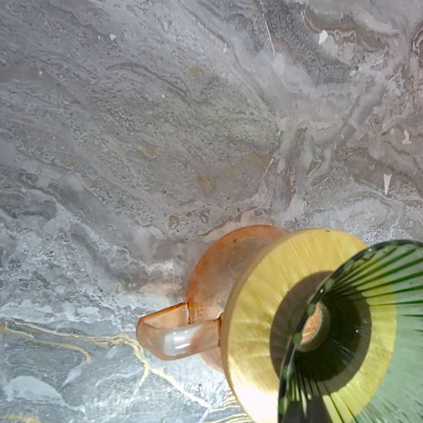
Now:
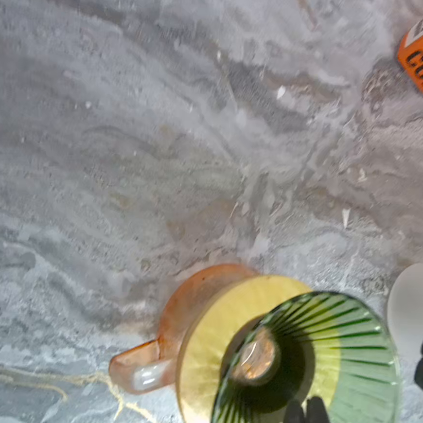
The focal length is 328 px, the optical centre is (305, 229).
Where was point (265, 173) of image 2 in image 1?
[303, 128]
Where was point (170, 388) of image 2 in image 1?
[198, 356]
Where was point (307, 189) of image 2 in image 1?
[347, 149]
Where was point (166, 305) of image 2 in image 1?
[195, 266]
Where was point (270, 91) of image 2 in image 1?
[311, 34]
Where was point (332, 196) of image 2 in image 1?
[373, 159]
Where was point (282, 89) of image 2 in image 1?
[325, 33]
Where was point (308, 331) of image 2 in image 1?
[361, 301]
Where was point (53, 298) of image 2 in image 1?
[76, 252]
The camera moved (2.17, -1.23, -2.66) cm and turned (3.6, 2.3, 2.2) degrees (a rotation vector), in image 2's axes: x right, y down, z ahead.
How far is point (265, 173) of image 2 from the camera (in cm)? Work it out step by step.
Same point in image 1: (303, 128)
Lens distortion: small, but non-square pixels can throw off triangulation
Estimated depth ≈ 30.2 cm
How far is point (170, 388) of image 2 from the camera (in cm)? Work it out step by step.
Same point in image 1: (198, 356)
Lens distortion: small, but non-square pixels can throw off triangulation
Estimated depth ≈ 25.2 cm
